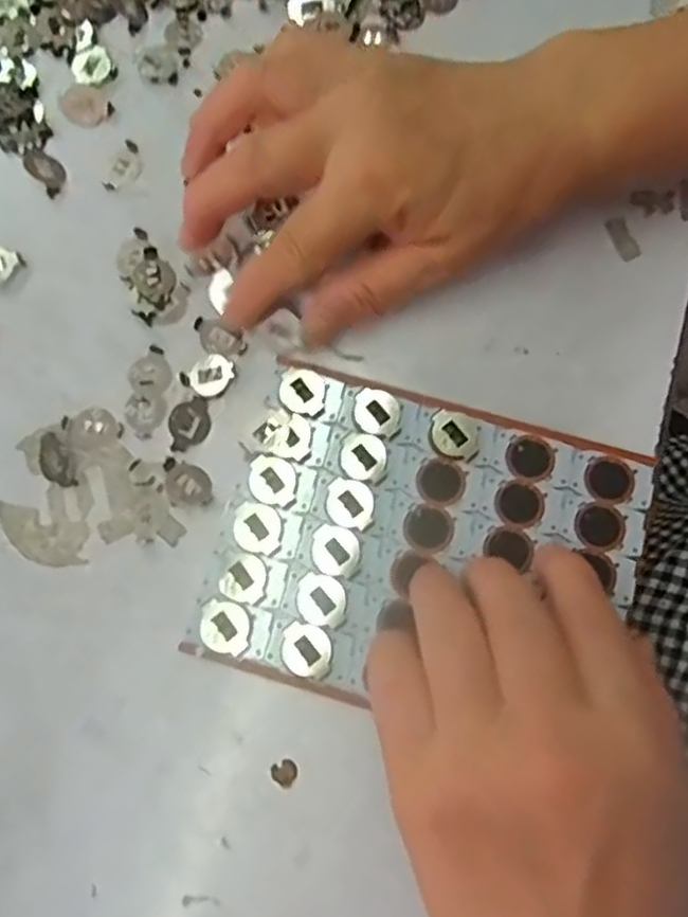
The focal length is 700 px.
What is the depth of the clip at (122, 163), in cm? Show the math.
Edge pixels: (133, 141), (109, 190)
Real size ≈ 2.3 cm
Apparent size = sqrt((133 - 109)^2 + (190 - 141)^2) = 55 px
Distance from the camera = focal length * real size / apparent size = 700 * 2.3 / 55 = 29.3 cm
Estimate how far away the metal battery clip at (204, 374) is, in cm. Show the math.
Edge pixels: (192, 391), (233, 362)
Real size ≈ 1.9 cm
Apparent size = sqrt((233 - 192)^2 + (391 - 362)^2) = 50 px
Distance from the camera = focal length * real size / apparent size = 700 * 1.9 / 50 = 26.6 cm
